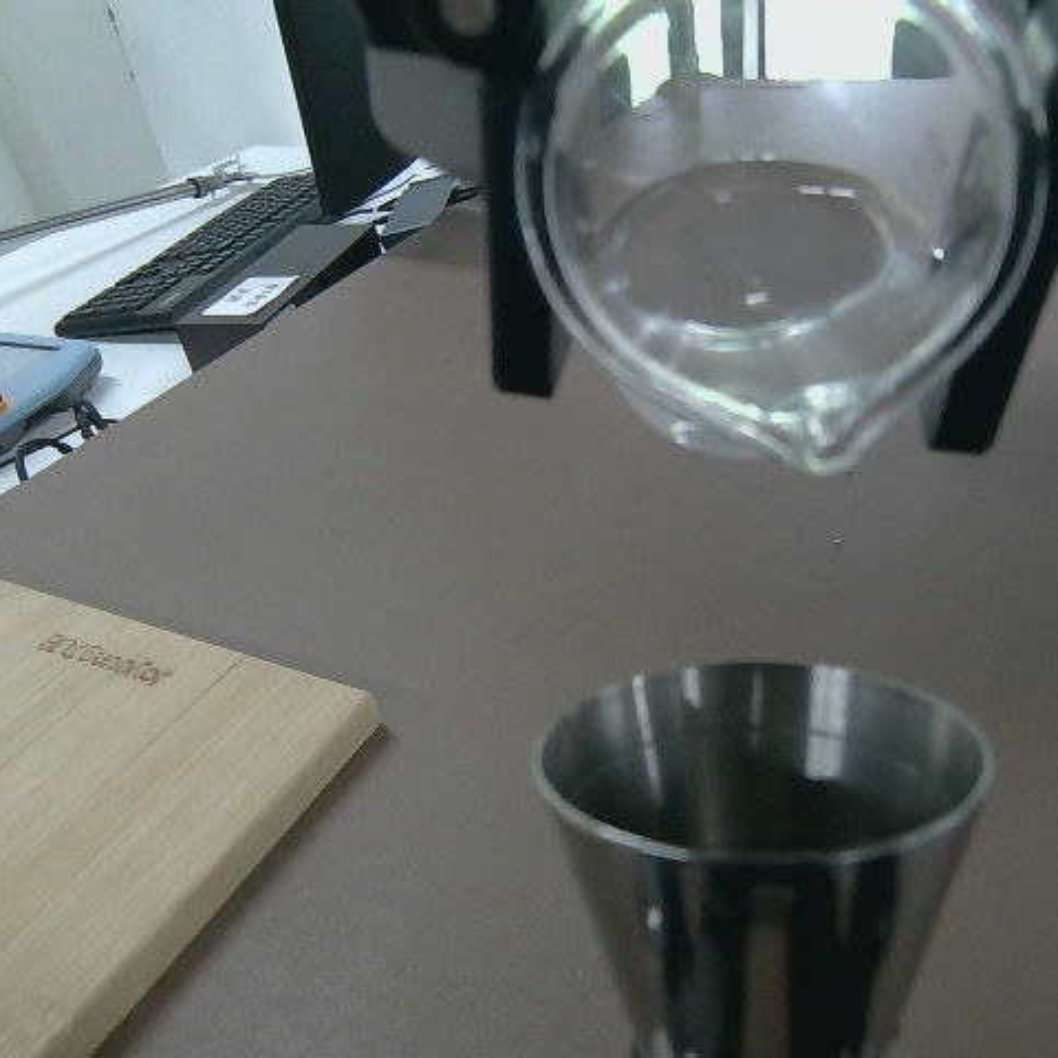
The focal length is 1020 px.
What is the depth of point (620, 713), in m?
0.13
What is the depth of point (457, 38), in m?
0.12
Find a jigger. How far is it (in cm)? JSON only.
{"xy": [763, 816], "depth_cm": 13.6}
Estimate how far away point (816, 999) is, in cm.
10.8
